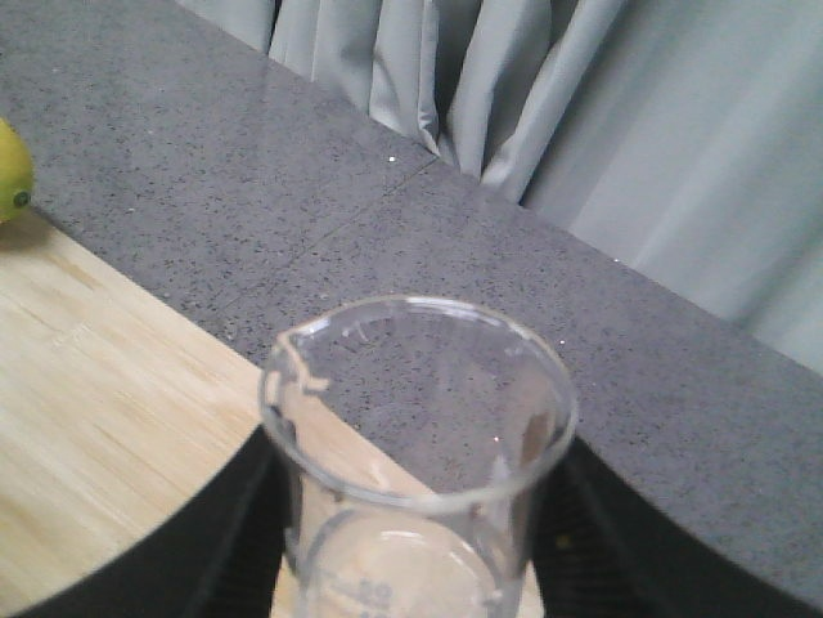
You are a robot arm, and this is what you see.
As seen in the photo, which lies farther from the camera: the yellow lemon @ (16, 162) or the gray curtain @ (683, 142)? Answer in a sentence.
In terms of distance to the camera, between the yellow lemon @ (16, 162) and the gray curtain @ (683, 142) the larger belongs to the gray curtain.
